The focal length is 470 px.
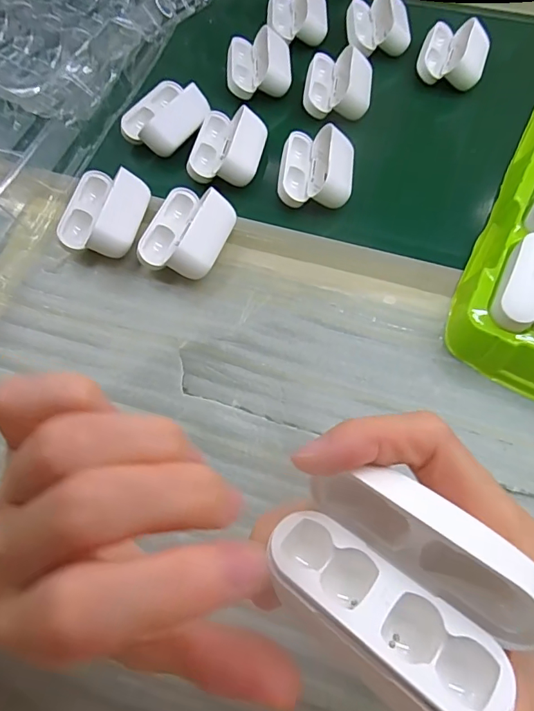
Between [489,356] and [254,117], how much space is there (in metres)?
0.25

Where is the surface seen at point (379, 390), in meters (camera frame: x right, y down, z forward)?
(0.069, 0.021, 0.283)

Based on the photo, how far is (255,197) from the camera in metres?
0.36

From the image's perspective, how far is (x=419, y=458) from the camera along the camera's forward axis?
0.13m

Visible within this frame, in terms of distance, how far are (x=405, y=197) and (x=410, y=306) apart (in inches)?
4.33

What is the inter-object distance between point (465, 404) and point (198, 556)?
0.22 m

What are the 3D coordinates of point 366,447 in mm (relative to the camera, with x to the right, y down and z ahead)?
(26, 25, 124)

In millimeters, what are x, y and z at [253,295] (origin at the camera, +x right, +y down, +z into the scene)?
(-9, -40, 308)

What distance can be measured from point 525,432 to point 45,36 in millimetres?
460

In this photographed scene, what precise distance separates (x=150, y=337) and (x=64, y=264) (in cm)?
9.3

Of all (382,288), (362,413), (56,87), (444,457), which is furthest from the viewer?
(56,87)

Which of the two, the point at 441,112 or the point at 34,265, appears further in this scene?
the point at 441,112

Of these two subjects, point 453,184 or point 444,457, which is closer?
point 444,457

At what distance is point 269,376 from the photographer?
290mm

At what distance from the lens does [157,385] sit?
0.28 meters

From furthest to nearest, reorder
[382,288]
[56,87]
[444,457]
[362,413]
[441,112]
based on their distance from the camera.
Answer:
[441,112], [56,87], [382,288], [362,413], [444,457]

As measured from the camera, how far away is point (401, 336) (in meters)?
0.30

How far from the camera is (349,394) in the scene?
0.28m

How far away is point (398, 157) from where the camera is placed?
37.5 cm

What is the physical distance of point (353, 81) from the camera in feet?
1.22

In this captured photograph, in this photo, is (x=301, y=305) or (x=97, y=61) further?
(x=97, y=61)

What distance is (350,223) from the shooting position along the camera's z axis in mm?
361

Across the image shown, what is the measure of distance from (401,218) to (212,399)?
20.5 cm
